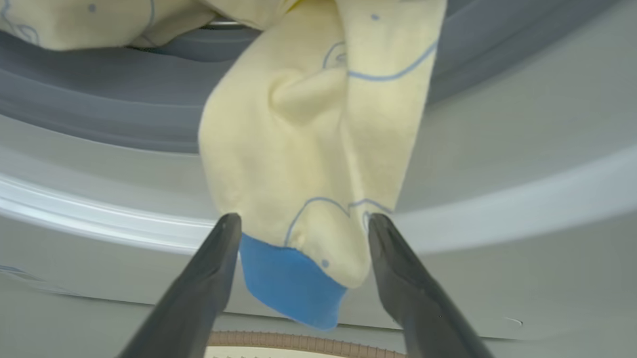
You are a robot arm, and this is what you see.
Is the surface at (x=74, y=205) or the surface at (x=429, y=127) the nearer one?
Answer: surface at (x=429, y=127)
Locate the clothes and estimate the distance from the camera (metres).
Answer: (x=313, y=141), 0.108m
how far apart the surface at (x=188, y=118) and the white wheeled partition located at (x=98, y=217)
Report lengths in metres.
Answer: not in the image
